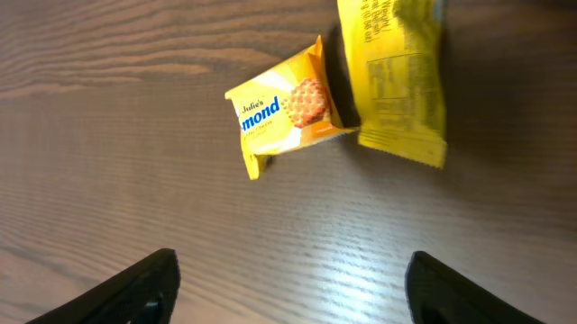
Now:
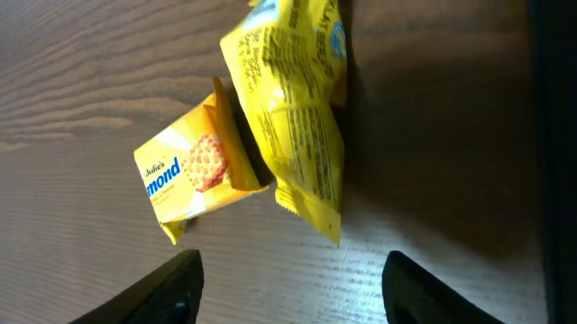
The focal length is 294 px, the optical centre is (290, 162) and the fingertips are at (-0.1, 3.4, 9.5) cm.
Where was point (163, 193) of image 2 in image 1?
[260, 127]
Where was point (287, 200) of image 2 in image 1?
[373, 140]
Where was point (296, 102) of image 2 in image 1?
[417, 50]
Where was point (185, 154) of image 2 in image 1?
[286, 94]
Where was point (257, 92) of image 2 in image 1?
[376, 41]
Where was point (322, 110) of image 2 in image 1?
[432, 59]
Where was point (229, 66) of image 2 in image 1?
[342, 19]
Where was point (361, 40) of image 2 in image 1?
[453, 9]
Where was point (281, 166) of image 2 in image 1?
[385, 106]
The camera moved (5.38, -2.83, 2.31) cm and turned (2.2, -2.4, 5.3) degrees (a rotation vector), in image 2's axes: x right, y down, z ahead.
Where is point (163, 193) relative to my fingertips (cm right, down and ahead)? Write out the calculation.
Match in image 1: (260, 127)
Lens distortion: small
With the camera's turn undone = (260, 127) rotated by (-2.2, 2.4, -5.3) degrees = (270, 141)
Disparity in x = 270 - 163 = 107 px
Pixels from centre = 270 - 290 = -20 px
Depth = (focal length * move right - pixels from centre * move ahead) / disparity = (294 * 5.38 - (-20) * 2.31) / 107 = (1581.72 - (-46.2)) / 107 = 1627.92 / 107 = 15.2 cm
Right of the camera = (x - centre x) * depth / focal length = (163 - 290) * 15.2 / 294 = -6.6 cm
Down from the camera = (y - centre y) * depth / focal length = (193 - 162) * 15.2 / 294 = 1.6 cm
Offset = (right, down, depth) - fingertips = (-6.6, 1.6, 15.2) - (-0.1, 3.4, 9.5) = (-6.5, -1.8, 5.7) cm
Between the fingers? no
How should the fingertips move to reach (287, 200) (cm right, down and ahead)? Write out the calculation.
Match in image 1: (373, 140)
Lens distortion: small
With the camera's turn undone = (373, 140) rotated by (-2.2, 2.4, -5.3) degrees = (384, 143)
Disparity in x = 384 - 287 = 97 px
Pixels from centre = 384 - 290 = 94 px
Depth = (focal length * move right - pixels from centre * move ahead) / disparity = (294 * 5.38 - 94 * 2.31) / 97 = (1581.72 - 217.14) / 97 = 1364.58 / 97 = 14.1 cm
Right of the camera = (x - centre x) * depth / focal length = (287 - 290) * 14.1 / 294 = -0.1 cm
Down from the camera = (y - centre y) * depth / focal length = (200 - 162) * 14.1 / 294 = 1.8 cm
Offset = (right, down, depth) - fingertips = (-0.1, 1.8, 14.1) - (-0.1, 3.4, 9.5) = (0.0, -1.6, 4.6) cm
Between the fingers? no
